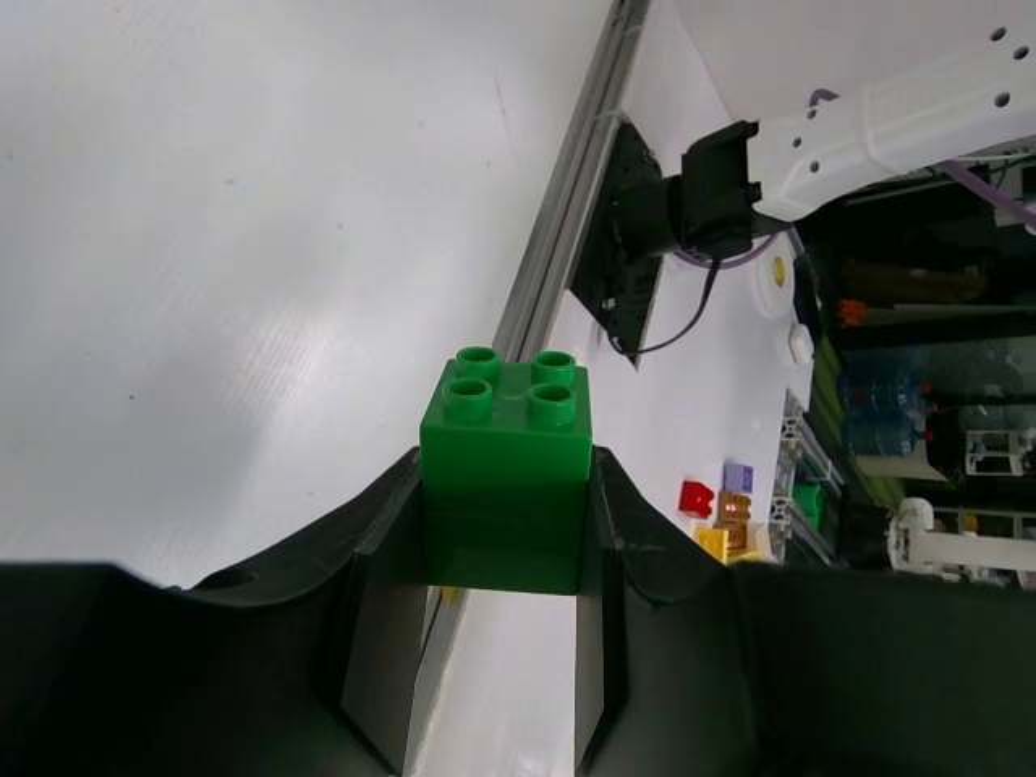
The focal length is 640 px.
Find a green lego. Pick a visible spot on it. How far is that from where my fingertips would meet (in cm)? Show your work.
Where the fingertips would meet: at (492, 465), depth ≈ 14.9 cm
Green lego: at (505, 428), depth ≈ 11.5 cm
Ahead = object depth - fingertip depth = 11.5 - 14.9 = -3.4 cm
Right of the fingertips ≈ 0.4 cm
Down from the fingertips ≈ -1.1 cm
Total distance = √(ahead² + right² + down²) = √((-3.4)² + 0.4² + (-1.1)²) = 3.6 cm
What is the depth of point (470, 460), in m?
0.118
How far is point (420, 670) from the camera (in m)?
0.383
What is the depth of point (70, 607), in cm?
3.8
